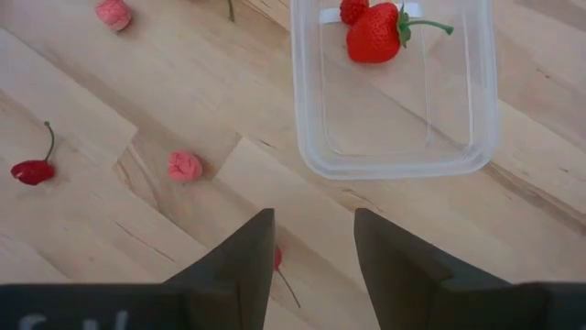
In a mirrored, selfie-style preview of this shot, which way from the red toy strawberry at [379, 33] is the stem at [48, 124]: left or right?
right
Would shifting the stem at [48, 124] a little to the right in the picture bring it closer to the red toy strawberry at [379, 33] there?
yes
